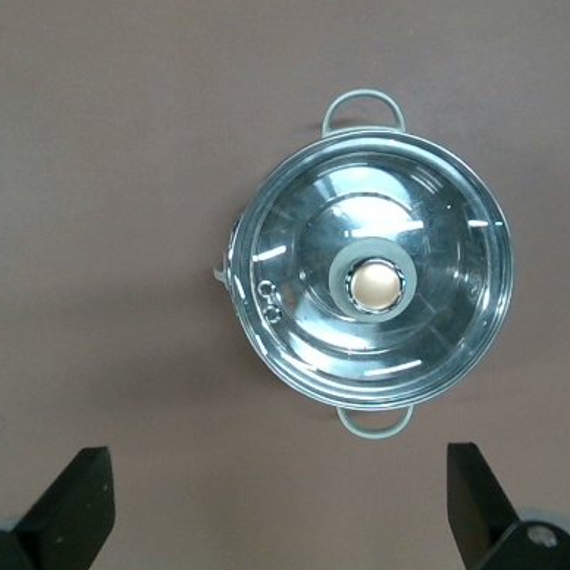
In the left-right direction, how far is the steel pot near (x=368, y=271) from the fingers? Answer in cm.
My estimate is 5.1 centimeters right.

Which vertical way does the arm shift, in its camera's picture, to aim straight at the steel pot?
In the picture, up.

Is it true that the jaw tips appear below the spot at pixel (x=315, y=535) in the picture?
No.

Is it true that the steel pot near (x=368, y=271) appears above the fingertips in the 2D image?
Yes.

